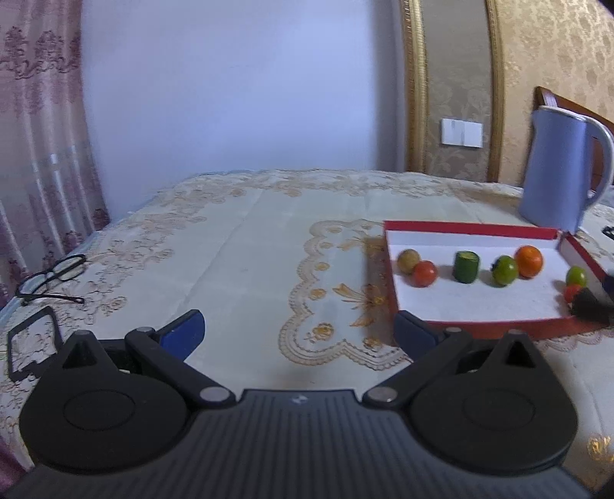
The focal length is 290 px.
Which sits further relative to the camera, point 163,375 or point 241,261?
point 241,261

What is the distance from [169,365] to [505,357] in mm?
101

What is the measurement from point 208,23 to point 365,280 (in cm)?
98.7

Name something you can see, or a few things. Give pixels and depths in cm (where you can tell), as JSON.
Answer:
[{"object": "yellowish fruit", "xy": [408, 260], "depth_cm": 29.8}, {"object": "orange fruit", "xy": [528, 261], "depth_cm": 26.4}, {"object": "green tomato", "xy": [504, 270], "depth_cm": 25.8}, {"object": "red tomato", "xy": [425, 273], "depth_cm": 28.0}, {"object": "table", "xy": [269, 238], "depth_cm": 40.8}, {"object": "small red fruit", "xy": [571, 292]}]

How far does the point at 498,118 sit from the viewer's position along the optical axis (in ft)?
2.531

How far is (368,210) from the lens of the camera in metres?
0.479

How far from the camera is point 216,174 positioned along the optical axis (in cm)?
76.4

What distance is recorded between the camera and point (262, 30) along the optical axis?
762 mm

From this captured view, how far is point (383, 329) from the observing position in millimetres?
241

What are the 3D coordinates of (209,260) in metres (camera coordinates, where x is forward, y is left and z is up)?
(0.365, 0.118, -0.023)

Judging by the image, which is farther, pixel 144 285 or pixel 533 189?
pixel 533 189

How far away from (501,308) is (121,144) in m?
1.228

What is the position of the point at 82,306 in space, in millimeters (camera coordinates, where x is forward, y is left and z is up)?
(275, 270, -80)

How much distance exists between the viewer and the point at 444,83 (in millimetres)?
749

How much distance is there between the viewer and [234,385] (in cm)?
19.7

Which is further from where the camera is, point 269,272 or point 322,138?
point 322,138

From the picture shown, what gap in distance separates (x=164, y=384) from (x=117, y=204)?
1.240m

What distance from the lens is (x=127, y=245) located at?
16.27 inches
